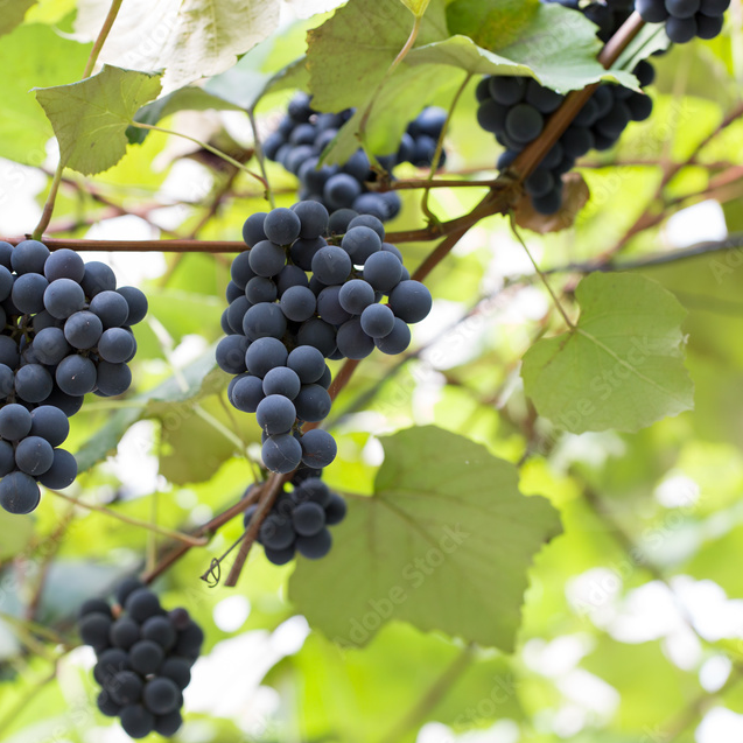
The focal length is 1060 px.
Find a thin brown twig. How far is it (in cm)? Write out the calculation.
Position in the image: (131, 519)
Endpoints: (47, 490), (205, 545)
Span in pixels = sqrt((205 - 47)**2 + (545 - 490)**2) = 167 px
Real span ~ 8.6 cm
Depth = focal length * real span / span in pixels = 1060 * 8.6 / 167 = 54.6 cm
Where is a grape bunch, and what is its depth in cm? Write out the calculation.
Position in the image: (28, 356)
Endpoints: (16, 512), (37, 242)
Span in pixels = sqrt((37 - 16)**2 + (512 - 242)**2) = 271 px
Real span ~ 10.5 cm
Depth = focal length * real span / span in pixels = 1060 * 10.5 / 271 = 41.1 cm
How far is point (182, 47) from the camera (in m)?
0.502
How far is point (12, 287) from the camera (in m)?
0.415
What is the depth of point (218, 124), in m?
0.725
